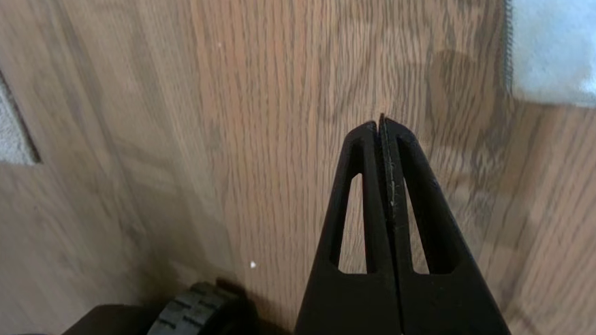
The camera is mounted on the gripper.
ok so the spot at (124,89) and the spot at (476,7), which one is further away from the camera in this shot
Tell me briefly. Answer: The spot at (124,89), I'd say.
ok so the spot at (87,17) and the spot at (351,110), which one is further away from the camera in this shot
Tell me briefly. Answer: The spot at (87,17), I'd say.
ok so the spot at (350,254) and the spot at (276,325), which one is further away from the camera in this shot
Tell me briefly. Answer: The spot at (276,325), I'd say.
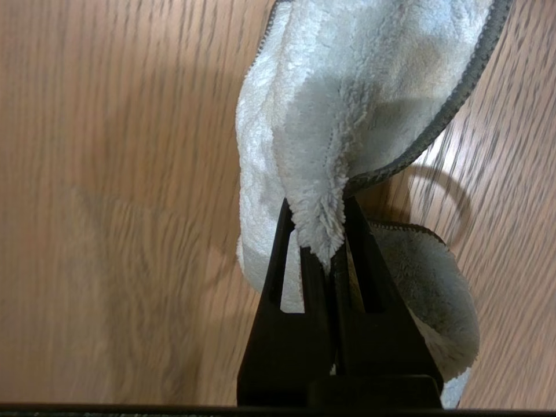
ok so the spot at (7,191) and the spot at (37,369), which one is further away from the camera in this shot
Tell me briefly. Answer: The spot at (37,369), I'd say.
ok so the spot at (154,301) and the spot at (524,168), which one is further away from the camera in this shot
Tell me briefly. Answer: The spot at (154,301), I'd say.
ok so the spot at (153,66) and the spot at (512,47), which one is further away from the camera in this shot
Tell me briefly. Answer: The spot at (153,66), I'd say.
